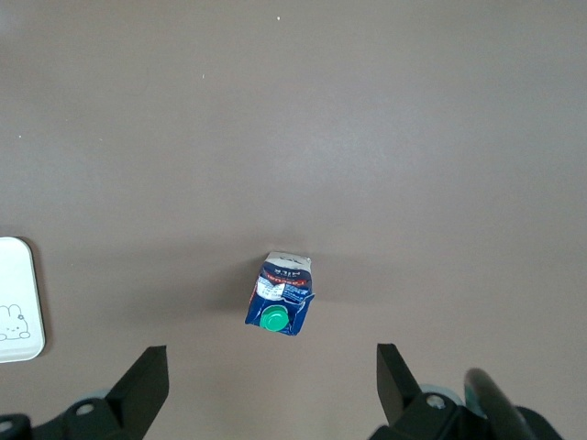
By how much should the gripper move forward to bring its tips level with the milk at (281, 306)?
Roughly 258 mm
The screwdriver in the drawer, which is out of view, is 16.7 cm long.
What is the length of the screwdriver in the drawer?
16.7 cm
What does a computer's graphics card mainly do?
It processes and renders the images shown on a display.
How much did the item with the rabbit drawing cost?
I can't tell its price from the photo.
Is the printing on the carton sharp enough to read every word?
No, the small print is blurry
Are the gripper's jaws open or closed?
Open
